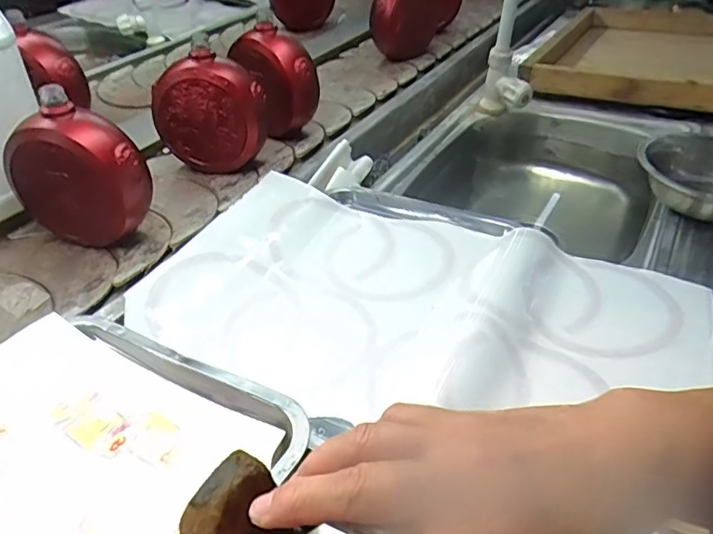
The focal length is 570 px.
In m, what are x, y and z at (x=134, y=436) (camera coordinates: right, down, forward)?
(-0.149, 0.114, 0.375)

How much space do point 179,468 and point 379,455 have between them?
17.6 cm

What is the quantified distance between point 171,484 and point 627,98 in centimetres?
89.3

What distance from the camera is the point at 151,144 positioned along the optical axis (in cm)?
81.3

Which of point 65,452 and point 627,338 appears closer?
point 65,452

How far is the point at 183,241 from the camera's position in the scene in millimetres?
612

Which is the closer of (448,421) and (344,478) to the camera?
(344,478)

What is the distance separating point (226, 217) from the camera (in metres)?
0.64

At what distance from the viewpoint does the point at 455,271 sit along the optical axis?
564mm

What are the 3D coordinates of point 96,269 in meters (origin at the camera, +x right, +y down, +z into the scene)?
(-0.265, 0.003, 0.576)

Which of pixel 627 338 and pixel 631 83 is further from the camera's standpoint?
pixel 631 83

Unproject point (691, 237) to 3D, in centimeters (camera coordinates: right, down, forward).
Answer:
(35.5, -3.1, 60.4)

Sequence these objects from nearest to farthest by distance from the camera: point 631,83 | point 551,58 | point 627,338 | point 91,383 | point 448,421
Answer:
1. point 448,421
2. point 91,383
3. point 627,338
4. point 631,83
5. point 551,58

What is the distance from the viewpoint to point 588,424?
0.23 metres

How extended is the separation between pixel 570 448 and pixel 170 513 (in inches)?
8.99

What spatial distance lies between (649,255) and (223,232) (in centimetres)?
45.3

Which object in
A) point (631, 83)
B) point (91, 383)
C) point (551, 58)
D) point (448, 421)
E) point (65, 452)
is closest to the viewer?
point (448, 421)

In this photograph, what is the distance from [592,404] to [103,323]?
0.38m

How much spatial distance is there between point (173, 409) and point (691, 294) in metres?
0.48

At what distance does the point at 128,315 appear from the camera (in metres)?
0.51

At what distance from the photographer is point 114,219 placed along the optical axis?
0.58 metres

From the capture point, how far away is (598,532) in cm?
20.0

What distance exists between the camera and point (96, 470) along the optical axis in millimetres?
354
